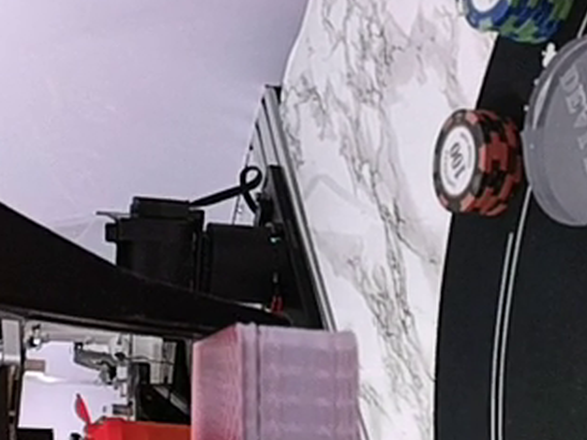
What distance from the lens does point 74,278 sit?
0.350ft

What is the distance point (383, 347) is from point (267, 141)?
0.343 meters

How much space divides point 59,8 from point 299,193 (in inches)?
12.10

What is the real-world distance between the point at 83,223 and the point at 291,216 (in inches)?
14.29

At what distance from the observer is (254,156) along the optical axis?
69.4 centimetres

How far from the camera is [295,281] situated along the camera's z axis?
1.564 feet

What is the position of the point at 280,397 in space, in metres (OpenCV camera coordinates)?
(-0.002, 0.023, 0.084)

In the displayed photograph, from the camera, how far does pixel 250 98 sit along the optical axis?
0.681m

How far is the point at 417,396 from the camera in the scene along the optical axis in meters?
0.292

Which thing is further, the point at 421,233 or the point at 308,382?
the point at 421,233

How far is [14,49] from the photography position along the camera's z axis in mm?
607

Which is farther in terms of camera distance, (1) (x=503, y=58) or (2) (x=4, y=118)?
(2) (x=4, y=118)

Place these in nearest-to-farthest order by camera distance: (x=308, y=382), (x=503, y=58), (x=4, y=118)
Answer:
1. (x=308, y=382)
2. (x=503, y=58)
3. (x=4, y=118)

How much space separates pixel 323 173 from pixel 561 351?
27.9cm

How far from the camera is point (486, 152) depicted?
0.719 feet

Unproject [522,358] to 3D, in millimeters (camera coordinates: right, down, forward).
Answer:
(79, 50, 215)

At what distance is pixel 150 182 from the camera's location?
74.5cm

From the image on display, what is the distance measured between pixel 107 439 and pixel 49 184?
311 mm

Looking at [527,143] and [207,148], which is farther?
[207,148]

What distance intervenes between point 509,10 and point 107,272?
158 mm

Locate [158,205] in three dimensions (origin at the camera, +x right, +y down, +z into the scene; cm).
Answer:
(-9.7, -1.0, 46.1)

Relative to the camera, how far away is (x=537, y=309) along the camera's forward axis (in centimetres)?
20.9

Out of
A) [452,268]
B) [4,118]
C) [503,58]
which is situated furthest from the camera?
[4,118]
